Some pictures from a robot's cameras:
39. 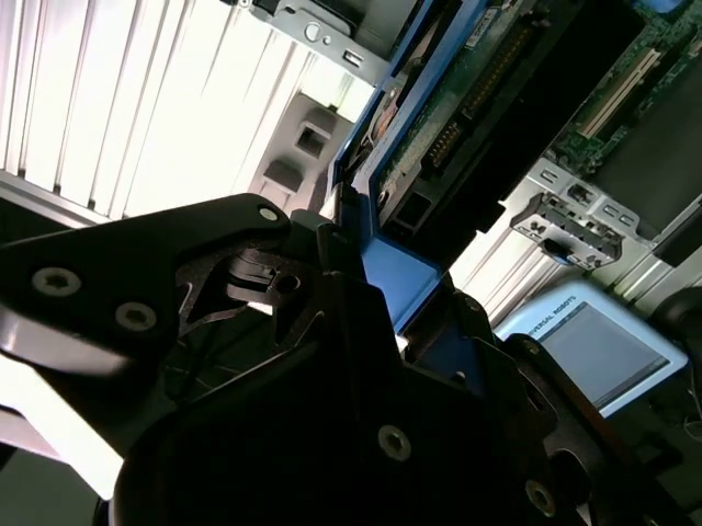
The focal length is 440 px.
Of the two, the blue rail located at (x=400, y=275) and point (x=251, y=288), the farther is the blue rail located at (x=400, y=275).
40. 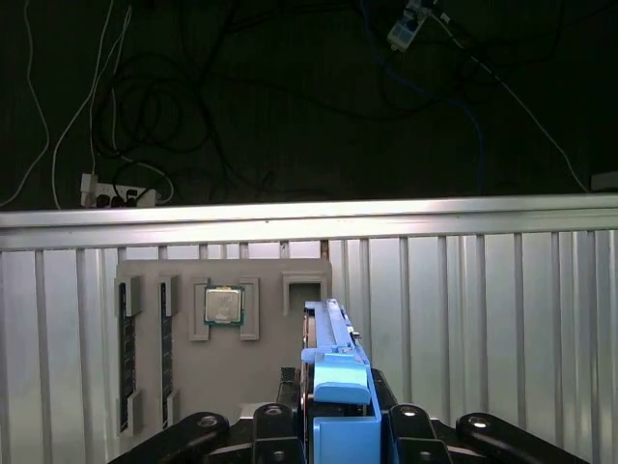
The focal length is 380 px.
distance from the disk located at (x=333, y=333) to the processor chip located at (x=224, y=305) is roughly 20.5cm
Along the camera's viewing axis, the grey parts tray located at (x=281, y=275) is 36.9cm out.
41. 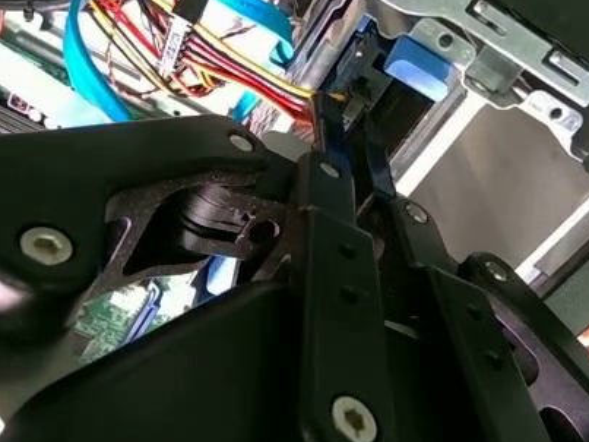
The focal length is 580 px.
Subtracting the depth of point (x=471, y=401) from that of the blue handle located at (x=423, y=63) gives 6.2cm.
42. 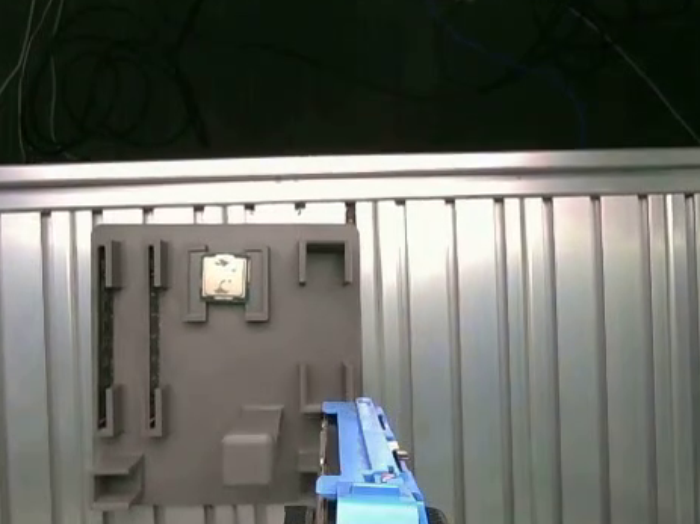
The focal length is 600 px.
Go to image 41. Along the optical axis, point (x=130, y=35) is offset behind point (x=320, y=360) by 15.2cm.
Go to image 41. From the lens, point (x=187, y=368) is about 7.1cm away.
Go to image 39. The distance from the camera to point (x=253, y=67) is 42.0cm.
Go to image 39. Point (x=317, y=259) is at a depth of 11.2cm.
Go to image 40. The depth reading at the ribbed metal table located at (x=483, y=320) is 39.1cm.
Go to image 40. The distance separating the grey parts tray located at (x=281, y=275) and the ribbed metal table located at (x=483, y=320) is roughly 21.3cm.
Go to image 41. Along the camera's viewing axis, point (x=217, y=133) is 11.0cm out.
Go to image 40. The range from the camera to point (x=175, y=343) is 36.6cm.
